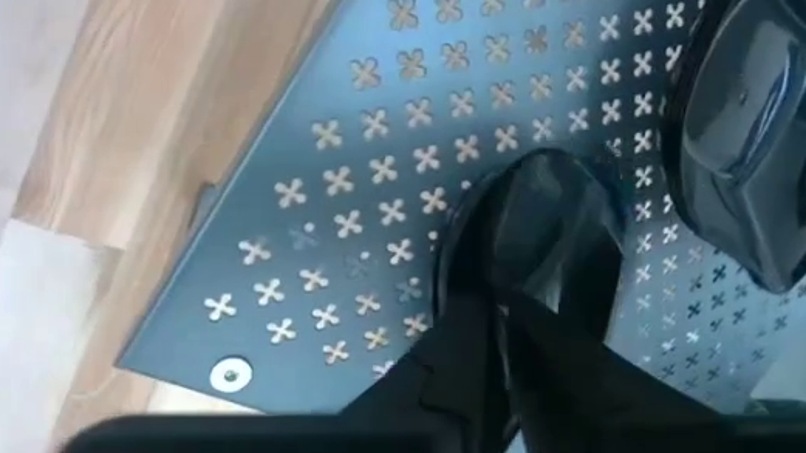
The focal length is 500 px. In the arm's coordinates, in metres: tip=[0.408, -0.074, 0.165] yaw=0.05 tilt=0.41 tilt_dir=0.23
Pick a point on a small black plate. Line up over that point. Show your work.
Small black plate: pixel (532, 231)
Going straight down, the gripper lands at: (462, 276)
Offset right in the picture ~ 0.015 m
Offset up in the picture ~ 0.013 m
Picture right, in the arm's axes = (cos(yaw), sin(yaw)) = (cos(0.05), sin(0.05)) = (0.999, 0.050)
Picture up, in the arm's axes = (-sin(yaw), cos(yaw)) = (-0.050, 0.999)
Move = offset right * picture right + offset up * picture up = 0.015 * (0.999, 0.050) + 0.013 * (-0.050, 0.999) = (0.014, 0.014) m
Goal = tip + move = (0.408, -0.074) + (0.014, 0.014) = (0.422, -0.060) m
Length of the move = sqrt(0.014**2 + 0.014**2) = 0.01980 m
Lined up before moving (within 0.02 m)? 0.01980 < 0.02, so yes
